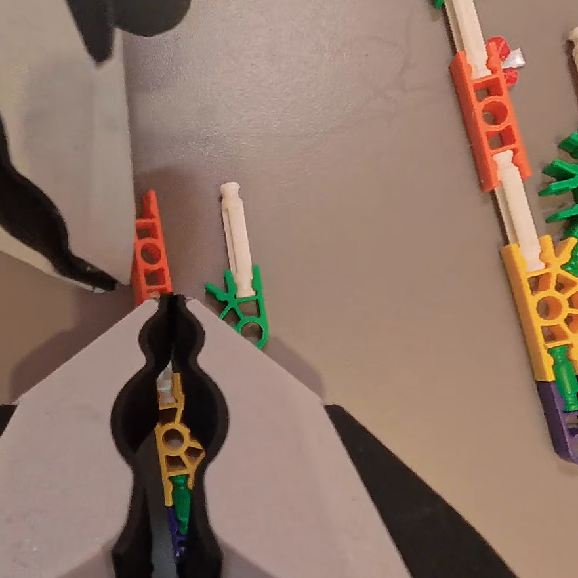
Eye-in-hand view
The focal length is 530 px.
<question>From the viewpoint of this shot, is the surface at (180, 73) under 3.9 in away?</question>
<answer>No</answer>
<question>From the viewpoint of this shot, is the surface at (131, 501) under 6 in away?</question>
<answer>Yes</answer>
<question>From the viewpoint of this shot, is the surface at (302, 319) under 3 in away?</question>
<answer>No</answer>
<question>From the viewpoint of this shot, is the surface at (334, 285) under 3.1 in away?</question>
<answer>No</answer>
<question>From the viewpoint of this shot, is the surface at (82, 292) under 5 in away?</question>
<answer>No</answer>
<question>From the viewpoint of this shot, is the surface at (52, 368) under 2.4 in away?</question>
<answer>No</answer>
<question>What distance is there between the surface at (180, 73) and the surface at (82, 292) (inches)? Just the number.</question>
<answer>2.8</answer>
